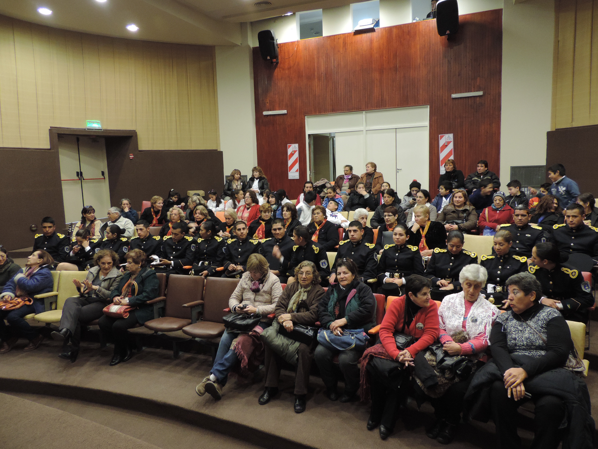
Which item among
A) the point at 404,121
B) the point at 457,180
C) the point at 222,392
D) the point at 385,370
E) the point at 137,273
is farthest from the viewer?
the point at 404,121

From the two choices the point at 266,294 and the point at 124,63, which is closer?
the point at 266,294

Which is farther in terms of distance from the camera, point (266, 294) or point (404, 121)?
point (404, 121)

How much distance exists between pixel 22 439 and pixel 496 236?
3641mm

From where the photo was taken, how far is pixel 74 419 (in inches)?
105

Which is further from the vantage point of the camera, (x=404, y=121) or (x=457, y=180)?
(x=404, y=121)

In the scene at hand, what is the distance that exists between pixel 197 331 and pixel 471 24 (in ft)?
23.6

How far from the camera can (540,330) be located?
2398mm

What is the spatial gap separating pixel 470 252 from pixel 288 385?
1.99 meters

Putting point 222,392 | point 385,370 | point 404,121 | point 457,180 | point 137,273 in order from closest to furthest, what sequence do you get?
point 385,370
point 222,392
point 137,273
point 457,180
point 404,121

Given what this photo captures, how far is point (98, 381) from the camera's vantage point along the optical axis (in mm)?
3465

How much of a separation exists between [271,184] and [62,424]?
23.7ft

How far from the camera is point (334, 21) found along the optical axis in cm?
854

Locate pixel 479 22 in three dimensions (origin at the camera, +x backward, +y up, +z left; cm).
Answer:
(-744, 359, -321)

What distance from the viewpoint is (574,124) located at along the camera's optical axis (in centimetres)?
679

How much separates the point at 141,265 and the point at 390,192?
11.6 feet

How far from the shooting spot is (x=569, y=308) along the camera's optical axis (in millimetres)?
2850

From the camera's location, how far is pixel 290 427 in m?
2.67

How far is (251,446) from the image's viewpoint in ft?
8.95

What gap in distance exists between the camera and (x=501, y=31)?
7.32 metres

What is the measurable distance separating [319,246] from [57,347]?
9.52ft

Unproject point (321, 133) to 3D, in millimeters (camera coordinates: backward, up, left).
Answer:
(-8961, 1945, -472)

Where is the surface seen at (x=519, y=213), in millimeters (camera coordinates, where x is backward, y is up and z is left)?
(-4086, 106, -2153)
